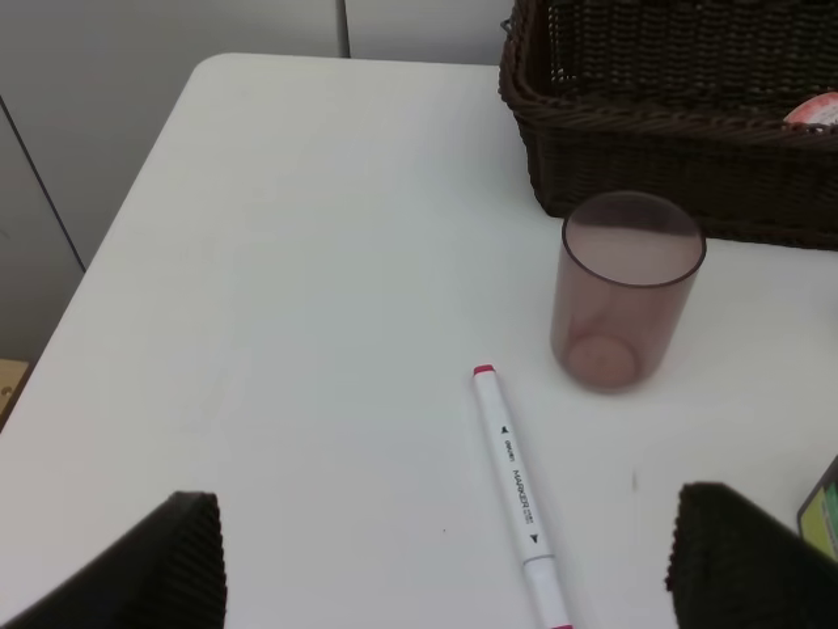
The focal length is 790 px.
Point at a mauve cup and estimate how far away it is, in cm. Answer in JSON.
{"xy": [626, 292], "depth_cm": 34.3}
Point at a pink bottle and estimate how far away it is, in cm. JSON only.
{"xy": [815, 109], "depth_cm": 49.5}
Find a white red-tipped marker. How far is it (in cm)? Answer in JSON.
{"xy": [519, 489], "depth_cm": 35.9}
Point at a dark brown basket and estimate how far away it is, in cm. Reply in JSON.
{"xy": [654, 117], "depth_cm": 41.2}
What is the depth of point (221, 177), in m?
0.525
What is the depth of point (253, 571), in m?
0.350
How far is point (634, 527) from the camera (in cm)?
35.8
